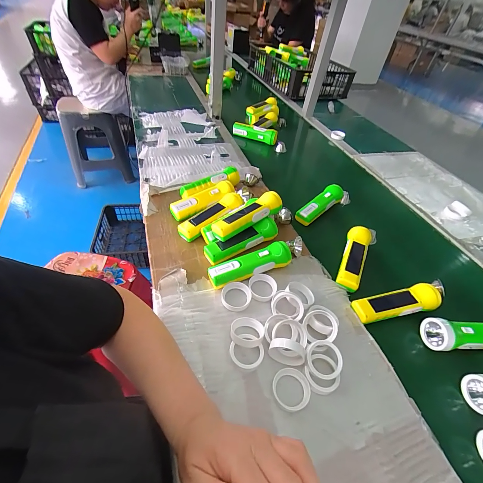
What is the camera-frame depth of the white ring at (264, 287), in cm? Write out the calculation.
Edge pixels: (248, 286), (277, 286)
True size across the line of sight ≈ 5.5 cm
Size in the image = 277 − 248 = 29 px
Focal length ≈ 260 px
Depth = focal length × true size ÷ size in the image = 260 × 5.5 ÷ 29 = 49.3 cm
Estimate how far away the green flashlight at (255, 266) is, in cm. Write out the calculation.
Edge pixels: (208, 276), (302, 245)
True size across the line of sight ≈ 19.9 cm
Size in the image = √((302 − 208)² + (276 − 245)²) = 99 px
Depth = focal length × true size ÷ size in the image = 260 × 19.9 ÷ 99 = 52.3 cm
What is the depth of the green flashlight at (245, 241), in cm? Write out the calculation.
Edge pixels: (205, 257), (277, 225)
True size across the line of sight ≈ 16.8 cm
Size in the image = √((277 − 205)² + (257 − 225)²) = 79 px
Depth = focal length × true size ÷ size in the image = 260 × 16.8 ÷ 79 = 55.3 cm
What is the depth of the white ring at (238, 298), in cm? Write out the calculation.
Edge pixels: (220, 296), (251, 296)
True size across the line of sight ≈ 5.7 cm
Size in the image = 251 − 220 = 31 px
Depth = focal length × true size ÷ size in the image = 260 × 5.7 ÷ 31 = 47.8 cm
